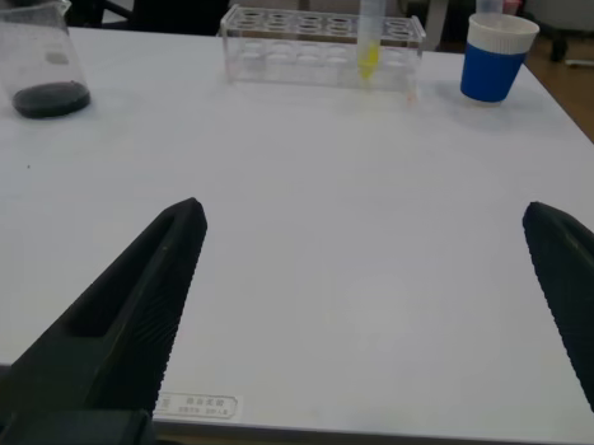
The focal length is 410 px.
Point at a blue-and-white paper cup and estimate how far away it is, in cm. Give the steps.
Position in the image: (503, 34)
Endpoints: (466, 54), (523, 62)
Size in the image = sqrt((523 - 466)^2 + (62 - 54)^2) = 58 px
Physical size: about 6.4 cm
Distance = focal length * physical size / size in the image = 410 * 6.4 / 58 = 45.2 cm
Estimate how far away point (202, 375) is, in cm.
23.4
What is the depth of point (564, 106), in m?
2.235
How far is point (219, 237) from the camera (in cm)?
31.7
